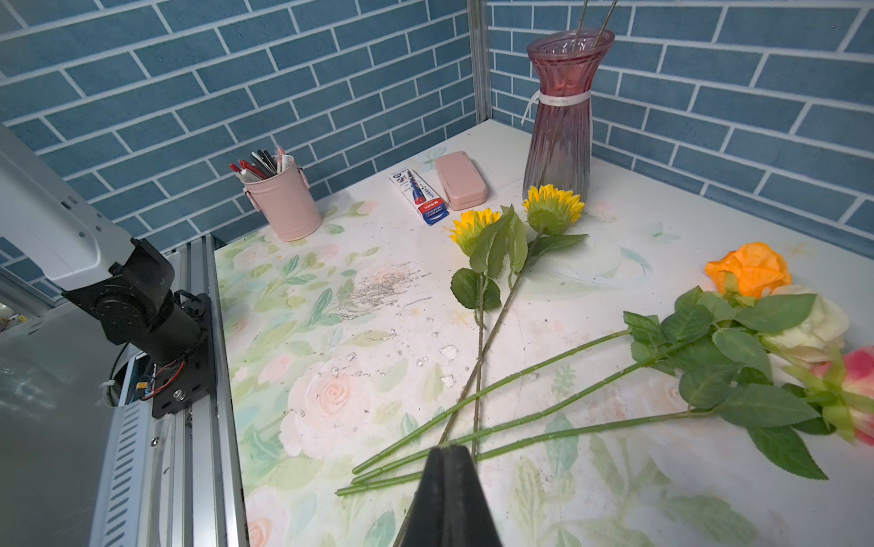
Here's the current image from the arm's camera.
Input: Coming at the orange rose near (760, 268) from the same side as the green stem near (502, 382): is that the left or right in the camera image?
1. left
2. right
Output: 1
Input: Which direction, left or right, must x grow across the image so that the green stem near (502, 382) gets a larger x than the orange rose near (760, 268)?
1. left
2. right
Output: 1
Input: Treating the picture as a map oriented with north at the top, which is further south: the orange rose near (760, 268) or the green stem near (502, 382)?
1. the green stem
2. the orange rose
Output: 1
